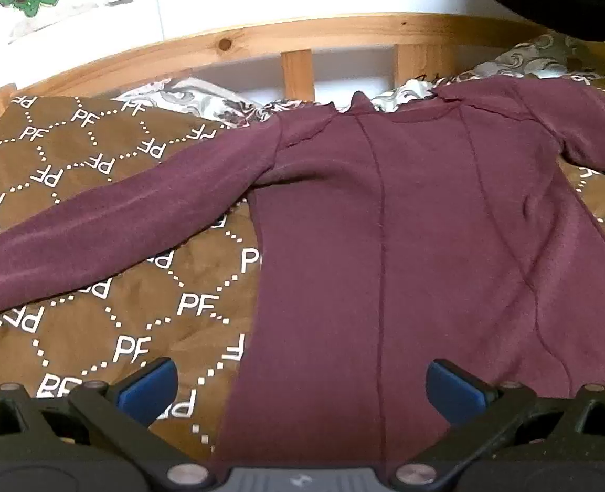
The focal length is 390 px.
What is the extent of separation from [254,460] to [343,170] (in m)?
0.294

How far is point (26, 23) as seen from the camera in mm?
476

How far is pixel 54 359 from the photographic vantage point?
0.846 ft

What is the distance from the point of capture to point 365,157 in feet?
1.363

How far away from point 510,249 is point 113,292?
37.2 centimetres

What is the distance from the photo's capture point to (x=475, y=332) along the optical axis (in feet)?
0.896

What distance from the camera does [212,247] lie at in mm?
379

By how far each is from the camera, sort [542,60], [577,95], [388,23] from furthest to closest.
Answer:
[388,23], [542,60], [577,95]

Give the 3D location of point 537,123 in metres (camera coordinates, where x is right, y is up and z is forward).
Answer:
(0.286, 0.153, 0.396)

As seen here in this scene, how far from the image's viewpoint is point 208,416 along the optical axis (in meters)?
0.243

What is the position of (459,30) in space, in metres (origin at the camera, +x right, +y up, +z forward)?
(0.270, 0.377, 0.560)

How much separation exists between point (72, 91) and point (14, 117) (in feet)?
0.555

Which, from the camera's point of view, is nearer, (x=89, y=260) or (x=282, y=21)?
(x=89, y=260)

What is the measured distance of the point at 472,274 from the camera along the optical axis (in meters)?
0.319

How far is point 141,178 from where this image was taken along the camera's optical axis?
415 mm

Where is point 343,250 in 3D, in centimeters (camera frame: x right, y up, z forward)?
(3.7, -0.4, 35.1)

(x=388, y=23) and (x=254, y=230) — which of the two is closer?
(x=254, y=230)

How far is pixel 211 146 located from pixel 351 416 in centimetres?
36.0

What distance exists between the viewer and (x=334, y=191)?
0.400 m

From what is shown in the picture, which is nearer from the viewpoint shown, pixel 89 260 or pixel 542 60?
pixel 89 260

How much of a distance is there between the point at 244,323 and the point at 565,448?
269mm

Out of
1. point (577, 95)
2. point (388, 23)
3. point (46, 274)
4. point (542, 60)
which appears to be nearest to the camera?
point (46, 274)

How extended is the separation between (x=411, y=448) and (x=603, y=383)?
152 millimetres
